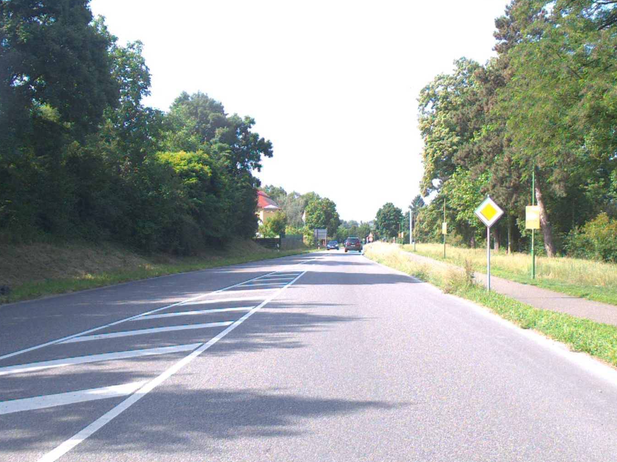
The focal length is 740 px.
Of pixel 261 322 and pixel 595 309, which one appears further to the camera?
pixel 595 309

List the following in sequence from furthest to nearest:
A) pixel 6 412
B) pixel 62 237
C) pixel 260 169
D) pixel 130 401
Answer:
pixel 260 169, pixel 62 237, pixel 130 401, pixel 6 412

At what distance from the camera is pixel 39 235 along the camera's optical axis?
32.6m

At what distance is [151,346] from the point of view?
10.6m

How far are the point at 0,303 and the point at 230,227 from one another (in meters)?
41.2

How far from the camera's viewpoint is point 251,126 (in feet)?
224

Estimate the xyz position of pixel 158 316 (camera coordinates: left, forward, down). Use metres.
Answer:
(2.99, 14.80, 1.63)

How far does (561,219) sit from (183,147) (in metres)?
34.4

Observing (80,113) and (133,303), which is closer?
(133,303)

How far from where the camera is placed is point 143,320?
46.8 feet

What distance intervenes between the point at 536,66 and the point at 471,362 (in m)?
16.4

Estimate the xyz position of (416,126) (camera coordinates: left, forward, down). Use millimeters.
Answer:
(-10339, 70023, -9566)

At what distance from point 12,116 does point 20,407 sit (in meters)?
19.3

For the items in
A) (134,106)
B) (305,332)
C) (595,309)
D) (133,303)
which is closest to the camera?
(305,332)

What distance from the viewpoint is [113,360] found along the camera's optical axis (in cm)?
940

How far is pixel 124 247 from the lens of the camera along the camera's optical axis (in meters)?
39.7

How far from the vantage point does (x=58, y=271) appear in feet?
95.9

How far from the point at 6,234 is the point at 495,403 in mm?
26149

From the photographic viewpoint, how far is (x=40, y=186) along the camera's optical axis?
33147 mm

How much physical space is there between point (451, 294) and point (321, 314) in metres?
6.95

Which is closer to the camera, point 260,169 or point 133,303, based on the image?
point 133,303

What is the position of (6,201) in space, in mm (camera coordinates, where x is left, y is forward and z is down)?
(12277, 30509, -1142)

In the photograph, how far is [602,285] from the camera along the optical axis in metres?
24.5
